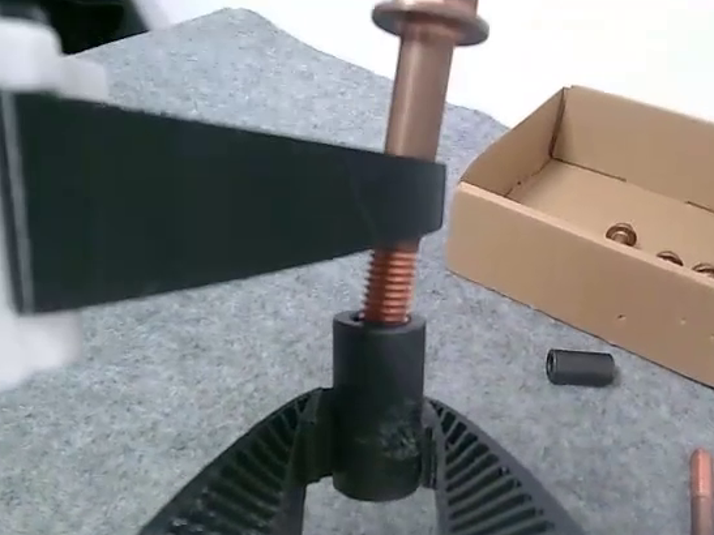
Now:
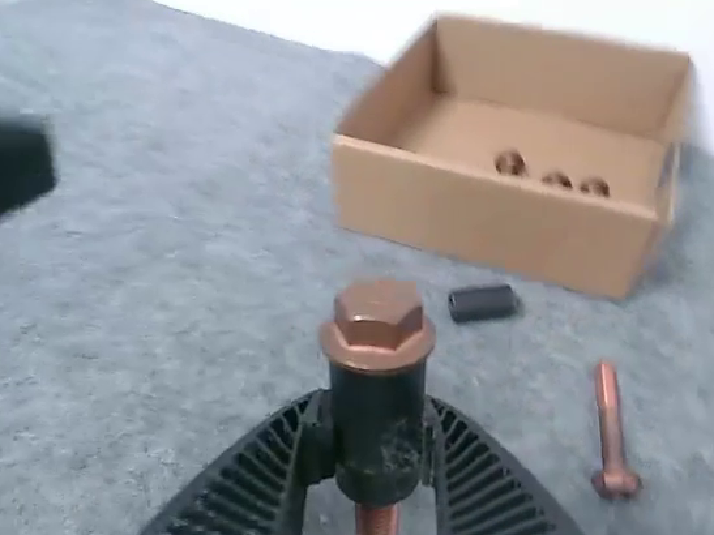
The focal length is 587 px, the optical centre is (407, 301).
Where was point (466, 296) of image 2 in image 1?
[566, 357]
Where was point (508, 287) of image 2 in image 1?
[609, 356]
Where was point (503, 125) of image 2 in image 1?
[617, 198]
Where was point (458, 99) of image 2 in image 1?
[576, 167]
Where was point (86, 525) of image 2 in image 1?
hidden
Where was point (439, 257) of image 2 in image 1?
[539, 315]
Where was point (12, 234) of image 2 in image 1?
hidden
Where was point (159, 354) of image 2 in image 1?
[263, 360]
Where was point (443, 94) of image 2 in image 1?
[562, 161]
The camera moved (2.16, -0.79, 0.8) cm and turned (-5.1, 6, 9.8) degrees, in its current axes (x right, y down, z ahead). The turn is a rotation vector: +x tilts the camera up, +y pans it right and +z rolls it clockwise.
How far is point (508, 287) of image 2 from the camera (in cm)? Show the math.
In image 1: (609, 356)
Lens distortion: small
Without the rotation = (609, 356) rotated by (5.1, -6, -9.8) degrees = (544, 274)
Disparity in x = 544 - 508 = 36 px
Pixels from centre = 544 - 407 = 137 px
Depth = (focal length × move right - pixels from centre × move ahead) / disparity = (587 × 2.16 - 137 × 0.8) / 36 = (1267.92 - 109.6) / 36 = 1158.32 / 36 = 32.2 cm
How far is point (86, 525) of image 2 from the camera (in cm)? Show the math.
In image 1: hidden, so can't triangulate
Estimated depth ≈ 26.1 cm
